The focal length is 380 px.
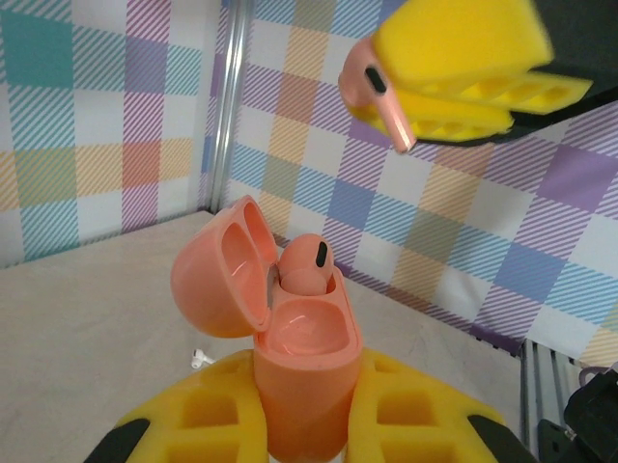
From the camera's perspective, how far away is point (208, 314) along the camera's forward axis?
67 mm

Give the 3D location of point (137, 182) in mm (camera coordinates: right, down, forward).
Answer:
(-324, -98, 736)

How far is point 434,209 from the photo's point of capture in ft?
2.35

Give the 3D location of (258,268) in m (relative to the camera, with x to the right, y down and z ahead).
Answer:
(-0.010, 0.008, 0.086)

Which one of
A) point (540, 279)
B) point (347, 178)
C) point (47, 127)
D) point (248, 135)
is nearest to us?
point (47, 127)

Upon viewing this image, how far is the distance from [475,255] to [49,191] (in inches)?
28.87

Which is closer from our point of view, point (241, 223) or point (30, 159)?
point (241, 223)

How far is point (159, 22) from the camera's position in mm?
655

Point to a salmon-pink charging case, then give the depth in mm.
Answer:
(307, 339), 78 mm

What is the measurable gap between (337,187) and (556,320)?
1.548ft

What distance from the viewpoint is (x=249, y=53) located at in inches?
32.19

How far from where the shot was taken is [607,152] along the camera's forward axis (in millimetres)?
569

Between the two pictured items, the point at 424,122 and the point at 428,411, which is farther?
the point at 424,122

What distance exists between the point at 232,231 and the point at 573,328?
0.77 metres

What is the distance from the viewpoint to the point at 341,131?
76.6cm

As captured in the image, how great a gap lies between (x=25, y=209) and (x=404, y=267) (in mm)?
666

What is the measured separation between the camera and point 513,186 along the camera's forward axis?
2.106 ft

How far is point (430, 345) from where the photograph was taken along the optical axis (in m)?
0.61
